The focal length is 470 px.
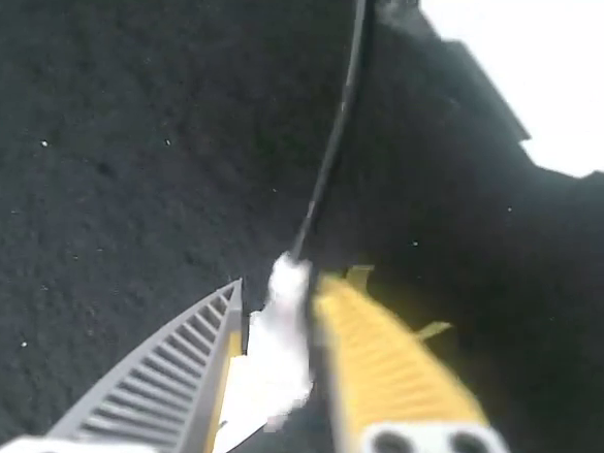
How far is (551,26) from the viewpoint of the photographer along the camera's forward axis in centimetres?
16.0

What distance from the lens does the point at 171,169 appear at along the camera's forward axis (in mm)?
176

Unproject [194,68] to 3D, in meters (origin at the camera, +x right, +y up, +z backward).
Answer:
(-0.040, 0.058, -0.174)

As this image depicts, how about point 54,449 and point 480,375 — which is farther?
point 480,375

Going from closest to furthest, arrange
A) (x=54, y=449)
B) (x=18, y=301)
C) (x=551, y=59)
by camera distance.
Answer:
(x=54, y=449)
(x=551, y=59)
(x=18, y=301)

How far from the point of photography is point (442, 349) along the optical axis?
0.167m

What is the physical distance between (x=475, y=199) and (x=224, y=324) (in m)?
0.103

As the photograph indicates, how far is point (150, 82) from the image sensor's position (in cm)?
17.6

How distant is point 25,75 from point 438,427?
0.189 meters

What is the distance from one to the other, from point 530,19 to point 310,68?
2.98 inches

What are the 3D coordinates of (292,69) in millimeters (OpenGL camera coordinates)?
(-3, 57, -170)

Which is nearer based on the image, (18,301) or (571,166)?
(571,166)

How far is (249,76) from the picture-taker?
172mm

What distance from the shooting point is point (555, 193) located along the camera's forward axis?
162 mm

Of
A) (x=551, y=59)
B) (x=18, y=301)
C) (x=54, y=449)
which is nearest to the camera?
(x=54, y=449)

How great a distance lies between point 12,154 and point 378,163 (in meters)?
0.140

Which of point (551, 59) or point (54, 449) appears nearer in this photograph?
point (54, 449)

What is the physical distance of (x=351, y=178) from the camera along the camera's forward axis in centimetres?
16.9

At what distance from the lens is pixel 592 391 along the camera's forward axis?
0.162 metres

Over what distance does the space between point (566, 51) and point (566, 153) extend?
1.34 inches

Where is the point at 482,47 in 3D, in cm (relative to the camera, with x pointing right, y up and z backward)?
(6.2, 6.1, -16.3)

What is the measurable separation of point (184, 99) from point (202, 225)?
0.155ft

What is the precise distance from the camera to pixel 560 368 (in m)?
0.163
